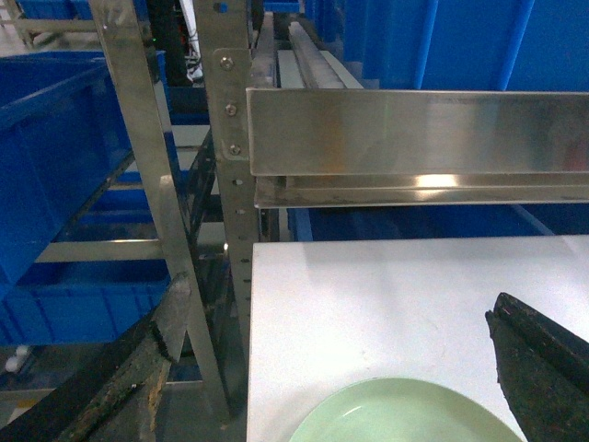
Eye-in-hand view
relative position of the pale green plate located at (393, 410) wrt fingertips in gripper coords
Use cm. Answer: 5.7 centimeters to the right; 18.3 centimeters down; 8.9 centimeters forward
